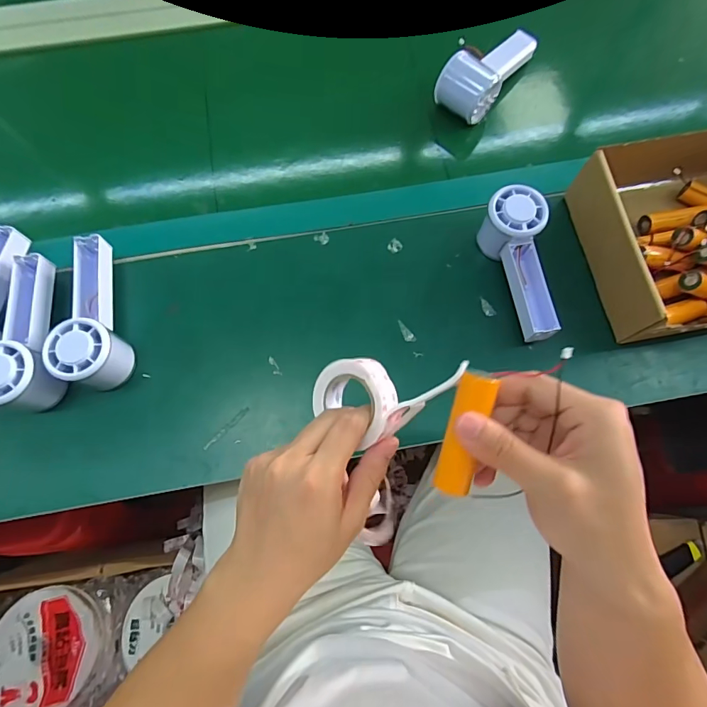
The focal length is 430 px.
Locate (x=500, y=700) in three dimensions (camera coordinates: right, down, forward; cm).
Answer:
(12.3, 29.2, 35.7)

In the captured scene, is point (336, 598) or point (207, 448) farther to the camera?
point (336, 598)

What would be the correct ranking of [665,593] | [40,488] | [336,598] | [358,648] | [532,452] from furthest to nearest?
[336,598] > [40,488] > [358,648] > [665,593] > [532,452]

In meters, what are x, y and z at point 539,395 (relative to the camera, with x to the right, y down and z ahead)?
(0.101, 0.023, 0.232)

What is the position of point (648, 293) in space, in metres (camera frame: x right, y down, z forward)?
(0.263, -0.053, 0.379)

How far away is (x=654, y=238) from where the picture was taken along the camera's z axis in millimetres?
445

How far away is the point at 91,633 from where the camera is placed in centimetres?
72.3

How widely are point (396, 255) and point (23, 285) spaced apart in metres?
0.383

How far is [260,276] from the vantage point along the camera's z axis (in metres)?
0.465

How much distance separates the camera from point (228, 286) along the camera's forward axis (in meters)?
0.460

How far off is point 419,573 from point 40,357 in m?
0.495

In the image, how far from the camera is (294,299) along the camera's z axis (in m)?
0.459

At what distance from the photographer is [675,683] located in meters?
0.254

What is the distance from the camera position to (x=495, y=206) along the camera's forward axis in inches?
16.51

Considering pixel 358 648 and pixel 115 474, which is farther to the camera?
pixel 115 474

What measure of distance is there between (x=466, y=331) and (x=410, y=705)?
0.318 meters

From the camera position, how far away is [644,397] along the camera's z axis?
427mm

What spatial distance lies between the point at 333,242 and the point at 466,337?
0.586ft

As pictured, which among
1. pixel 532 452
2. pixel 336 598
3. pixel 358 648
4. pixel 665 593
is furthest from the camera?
pixel 336 598

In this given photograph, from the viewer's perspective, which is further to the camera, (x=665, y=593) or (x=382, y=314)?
(x=382, y=314)

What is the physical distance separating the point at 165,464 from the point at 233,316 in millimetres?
160

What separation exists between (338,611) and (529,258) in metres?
0.426

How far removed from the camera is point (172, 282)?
46.1 cm
